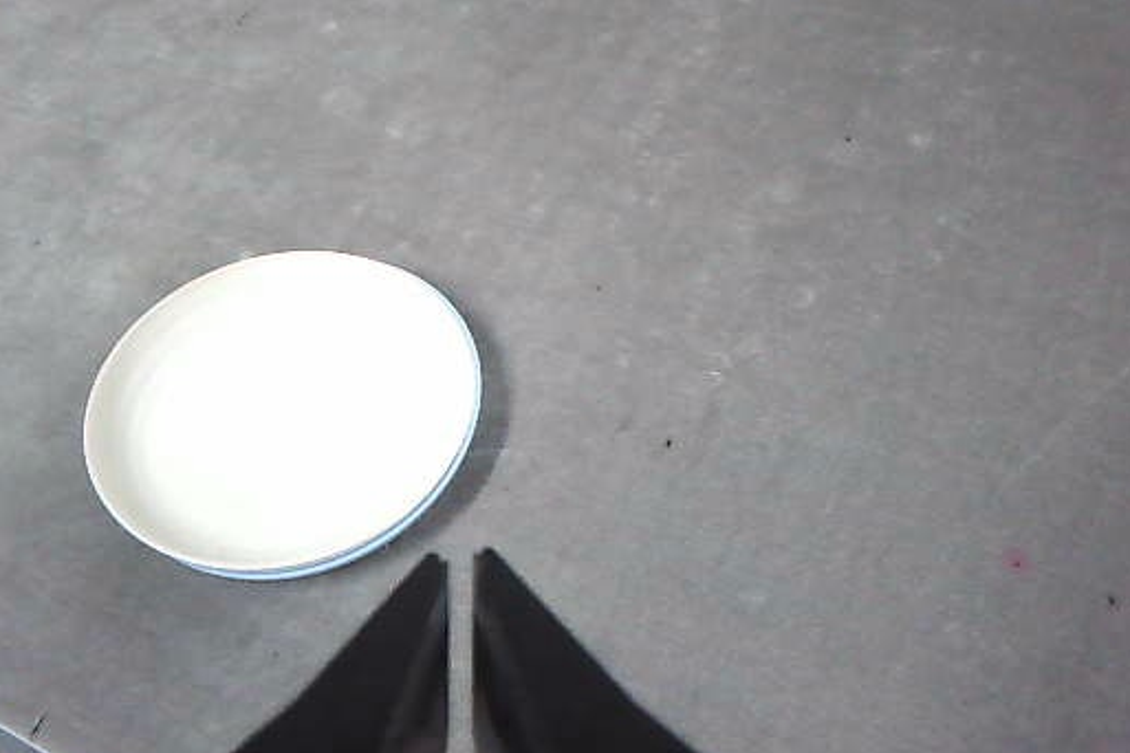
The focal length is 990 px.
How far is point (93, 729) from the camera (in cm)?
46.1
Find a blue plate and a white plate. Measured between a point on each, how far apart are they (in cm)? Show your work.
Blue plate: at (439, 478), depth: about 48.7 cm
White plate: at (280, 406), depth: about 53.8 cm
Gap in the image plane: about 9.3 cm
Depth gap = 53.8 - 48.7 = 5.1 cm
Distance = sqrt(gap in the image plane^2 + depth gap^2) = sqrt(9.3^2 + 5.1^2) = 10.6 cm
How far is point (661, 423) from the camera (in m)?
0.505
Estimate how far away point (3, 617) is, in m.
0.501
